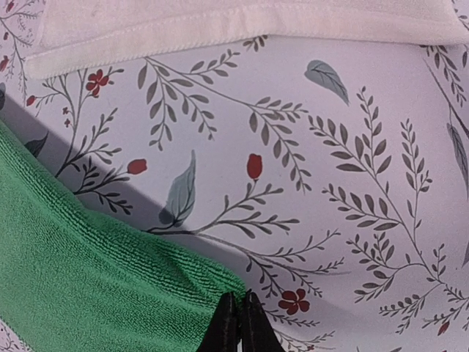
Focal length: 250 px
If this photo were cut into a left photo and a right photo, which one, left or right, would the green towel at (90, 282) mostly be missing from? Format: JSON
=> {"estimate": "right"}
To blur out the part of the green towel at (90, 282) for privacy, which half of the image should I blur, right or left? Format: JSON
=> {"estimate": "left"}
